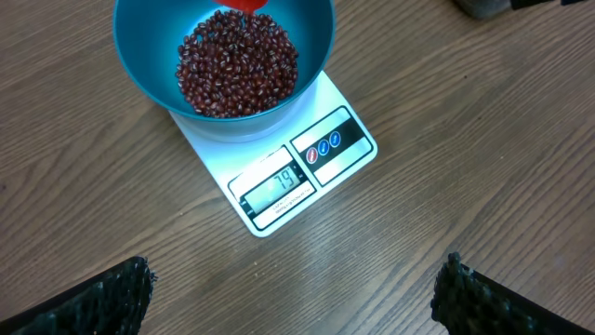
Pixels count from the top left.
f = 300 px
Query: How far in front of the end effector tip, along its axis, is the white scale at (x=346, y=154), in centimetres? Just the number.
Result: 20.9
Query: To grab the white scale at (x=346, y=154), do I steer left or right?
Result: right
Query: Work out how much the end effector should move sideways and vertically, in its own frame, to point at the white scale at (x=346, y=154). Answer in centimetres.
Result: right 4.8 / down 4.9
